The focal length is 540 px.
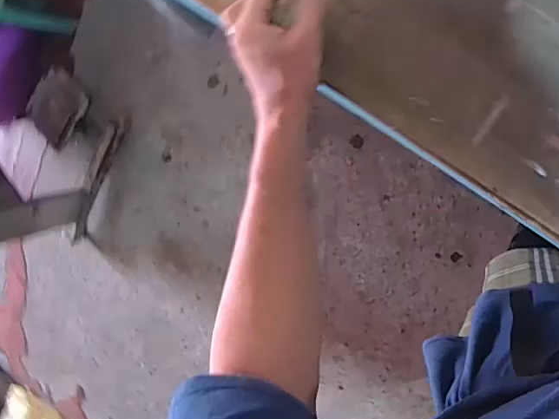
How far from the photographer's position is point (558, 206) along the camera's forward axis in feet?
1.291

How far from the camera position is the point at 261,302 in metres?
0.397

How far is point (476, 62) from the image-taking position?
40.4cm

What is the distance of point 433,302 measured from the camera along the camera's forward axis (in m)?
1.273

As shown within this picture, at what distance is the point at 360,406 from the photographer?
1.412m

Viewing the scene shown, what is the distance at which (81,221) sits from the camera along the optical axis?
1.719 meters

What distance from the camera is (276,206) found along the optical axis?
0.419m

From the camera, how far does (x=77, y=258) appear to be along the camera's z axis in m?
1.797

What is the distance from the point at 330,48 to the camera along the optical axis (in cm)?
46.1
